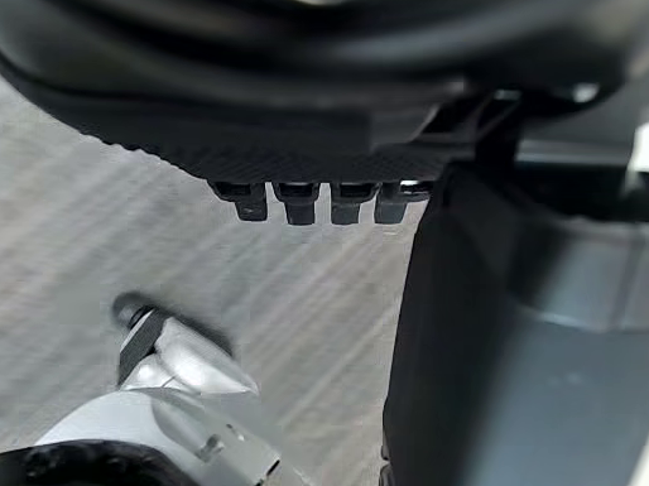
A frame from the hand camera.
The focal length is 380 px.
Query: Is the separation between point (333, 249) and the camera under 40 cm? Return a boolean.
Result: false
